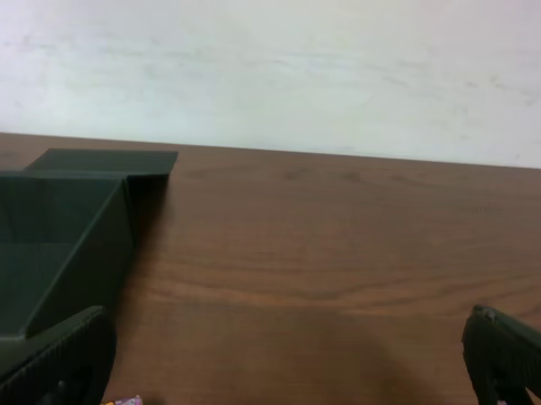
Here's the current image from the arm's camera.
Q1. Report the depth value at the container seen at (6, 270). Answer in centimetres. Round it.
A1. It's roughly 35 centimetres from the lens.

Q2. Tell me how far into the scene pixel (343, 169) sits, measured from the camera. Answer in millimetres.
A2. The depth is 566 millimetres.

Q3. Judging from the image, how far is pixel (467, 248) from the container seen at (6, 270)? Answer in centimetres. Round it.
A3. It's about 47 centimetres.

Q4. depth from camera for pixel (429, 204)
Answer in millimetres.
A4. Around 485 millimetres.

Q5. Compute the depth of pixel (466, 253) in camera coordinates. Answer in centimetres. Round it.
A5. Roughly 40 centimetres from the viewpoint.

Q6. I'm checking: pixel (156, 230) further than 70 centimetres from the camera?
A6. no

